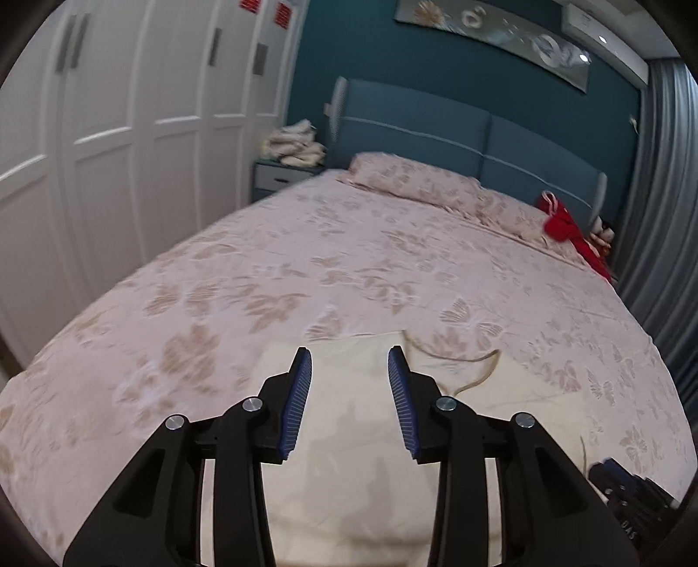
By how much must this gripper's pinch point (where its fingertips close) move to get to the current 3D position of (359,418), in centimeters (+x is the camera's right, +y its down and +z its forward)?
(1.3, 12.3, 15.5)

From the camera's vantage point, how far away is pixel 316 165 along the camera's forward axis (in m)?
1.55

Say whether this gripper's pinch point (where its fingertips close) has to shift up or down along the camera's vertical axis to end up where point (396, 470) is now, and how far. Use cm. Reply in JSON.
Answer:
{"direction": "down", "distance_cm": 16.5}

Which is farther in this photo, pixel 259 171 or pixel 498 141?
pixel 259 171

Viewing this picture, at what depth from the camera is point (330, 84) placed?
1.48 metres

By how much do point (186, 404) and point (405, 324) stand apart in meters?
0.38

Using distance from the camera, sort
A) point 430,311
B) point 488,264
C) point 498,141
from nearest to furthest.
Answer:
point 430,311, point 488,264, point 498,141

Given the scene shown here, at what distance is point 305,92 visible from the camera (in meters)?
1.56

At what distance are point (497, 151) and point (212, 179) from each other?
1661 mm

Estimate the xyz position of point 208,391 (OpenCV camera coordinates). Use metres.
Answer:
(-0.178, 0.137, 0.288)

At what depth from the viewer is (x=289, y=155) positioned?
1.54m

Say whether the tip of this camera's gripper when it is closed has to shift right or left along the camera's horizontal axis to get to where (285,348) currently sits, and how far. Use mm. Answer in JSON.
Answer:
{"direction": "left", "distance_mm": 90}

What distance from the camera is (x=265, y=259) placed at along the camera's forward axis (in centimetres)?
56.3

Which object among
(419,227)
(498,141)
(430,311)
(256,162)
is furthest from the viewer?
(256,162)

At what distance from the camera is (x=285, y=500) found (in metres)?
0.19

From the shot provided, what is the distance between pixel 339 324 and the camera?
0.45 m

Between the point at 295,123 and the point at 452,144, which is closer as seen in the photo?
the point at 452,144

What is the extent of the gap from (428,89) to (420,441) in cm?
183.4

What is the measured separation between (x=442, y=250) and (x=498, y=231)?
19.98 inches

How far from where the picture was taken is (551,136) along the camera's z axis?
118.2 cm

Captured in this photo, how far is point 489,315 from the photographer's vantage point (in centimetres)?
54.0

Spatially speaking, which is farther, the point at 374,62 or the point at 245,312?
the point at 374,62

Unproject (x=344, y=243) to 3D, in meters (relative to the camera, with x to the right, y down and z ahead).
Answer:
(-0.012, -0.106, 0.699)

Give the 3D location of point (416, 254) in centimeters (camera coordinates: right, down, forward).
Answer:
(18.7, -8.1, 72.2)

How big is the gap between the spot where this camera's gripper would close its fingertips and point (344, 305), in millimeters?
360

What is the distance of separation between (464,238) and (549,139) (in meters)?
1.20

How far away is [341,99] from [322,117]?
0.27 metres
